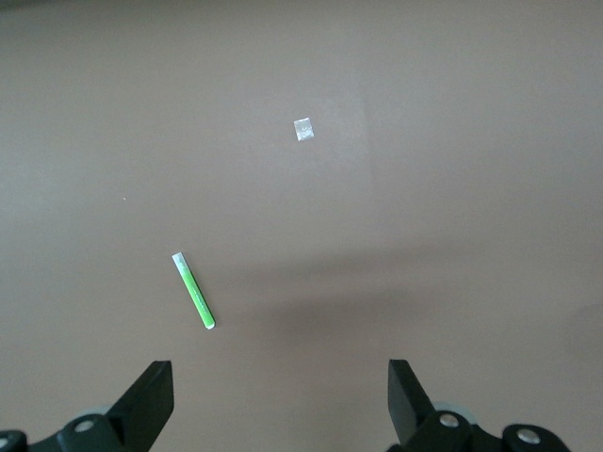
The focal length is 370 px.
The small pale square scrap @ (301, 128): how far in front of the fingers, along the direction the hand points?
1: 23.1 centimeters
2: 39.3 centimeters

2

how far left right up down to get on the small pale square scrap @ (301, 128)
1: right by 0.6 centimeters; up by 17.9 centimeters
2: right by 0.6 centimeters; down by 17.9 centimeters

1

